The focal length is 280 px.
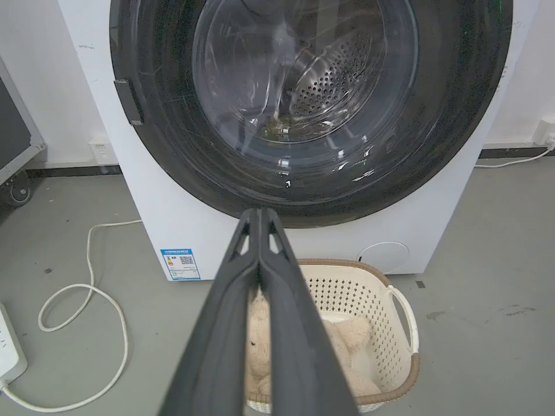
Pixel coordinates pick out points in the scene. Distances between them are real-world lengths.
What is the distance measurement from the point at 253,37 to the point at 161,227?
1.249 feet

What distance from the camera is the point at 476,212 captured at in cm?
86.9

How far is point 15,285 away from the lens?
2.344 feet

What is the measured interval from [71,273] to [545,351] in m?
1.11

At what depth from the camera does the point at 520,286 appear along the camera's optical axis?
66.9 cm

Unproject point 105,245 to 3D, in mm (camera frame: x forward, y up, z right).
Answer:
(813, -111, -510)

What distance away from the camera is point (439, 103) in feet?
1.24

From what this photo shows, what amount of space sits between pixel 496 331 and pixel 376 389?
35.0cm

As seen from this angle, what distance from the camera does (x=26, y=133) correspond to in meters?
0.94

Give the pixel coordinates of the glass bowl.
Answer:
[304,87]

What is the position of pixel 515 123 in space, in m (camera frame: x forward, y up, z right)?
(1.006, 0.304, 0.858)

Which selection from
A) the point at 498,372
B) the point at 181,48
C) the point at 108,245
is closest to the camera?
the point at 181,48

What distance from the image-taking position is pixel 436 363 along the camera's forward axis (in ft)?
1.80

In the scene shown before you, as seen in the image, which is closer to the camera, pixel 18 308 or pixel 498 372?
pixel 498 372

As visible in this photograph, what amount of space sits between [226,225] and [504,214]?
0.84 m

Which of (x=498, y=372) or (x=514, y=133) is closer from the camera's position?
(x=498, y=372)

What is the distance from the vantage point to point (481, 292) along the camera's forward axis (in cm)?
66.3

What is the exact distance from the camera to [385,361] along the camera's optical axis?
1.615 ft
